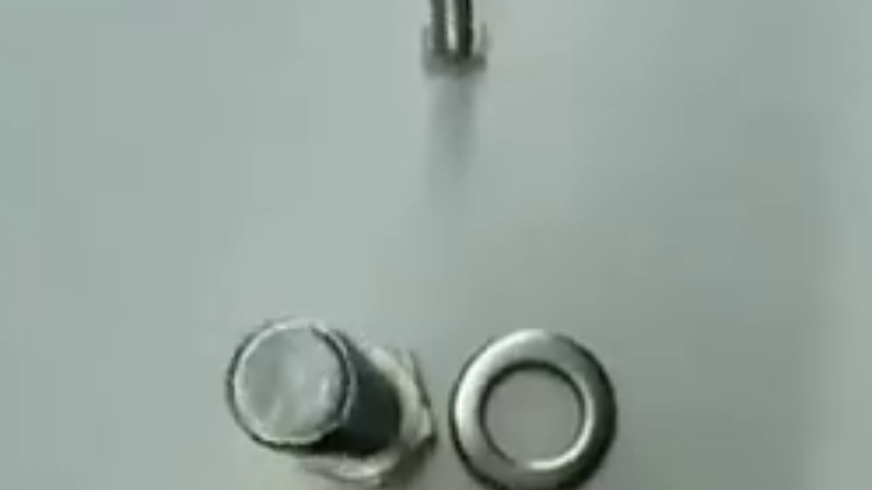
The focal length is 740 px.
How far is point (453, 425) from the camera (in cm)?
16.4
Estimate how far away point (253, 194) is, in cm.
18.6
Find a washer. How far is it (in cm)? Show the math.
Position in the image: (530, 351)
Opposite edges: (453, 414), (614, 414)
Size in the image = 614 − 453 = 161 px
Actual size ≈ 3.7 cm
Depth = focal length × actual size / size in the image = 740 × 3.7 / 161 = 17.0 cm
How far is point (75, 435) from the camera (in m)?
0.176
